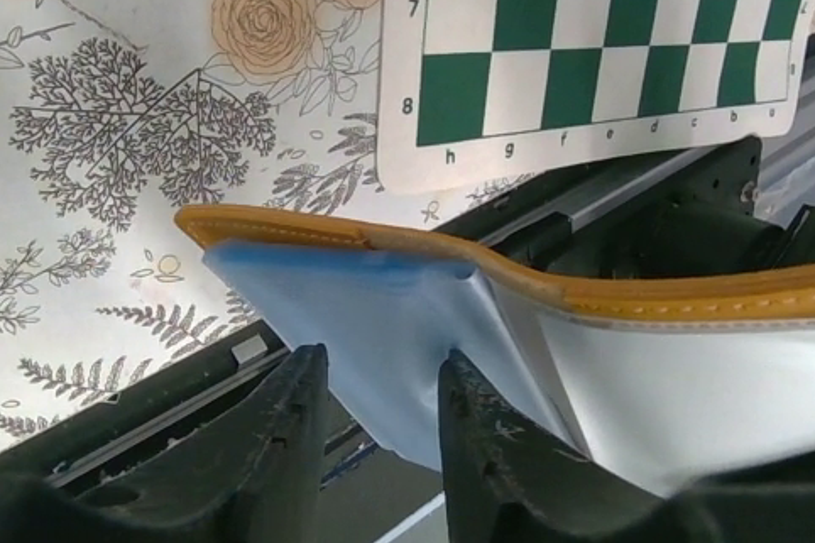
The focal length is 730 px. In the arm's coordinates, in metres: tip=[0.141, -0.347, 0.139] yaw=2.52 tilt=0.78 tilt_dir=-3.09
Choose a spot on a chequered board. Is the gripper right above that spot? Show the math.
Chequered board: at (611, 9)
Going straight down, the gripper lands at: (378, 358)
Gap right in the image ≈ 0.228 m
Gap up in the image ≈ 0.049 m
Image right, in the arm's axes = (cos(yaw), sin(yaw)) = (cos(2.52), sin(2.52)) = (-0.813, 0.582)
Image up, in the arm's axes = (-sin(yaw), cos(yaw)) = (-0.582, -0.813)
Move = gap right * image right + gap up * image up = 0.228 * (-0.813, 0.582) + 0.049 * (-0.582, -0.813) = (-0.214, 0.093) m
Goal = tip + move = (0.141, -0.347) + (-0.214, 0.093) = (-0.073, -0.254) m
Length of the move = sqrt((-0.214)^2 + 0.093^2) = 0.233 m
Lined up (within 0.02 m)? 0.233 >= 0.02, so no
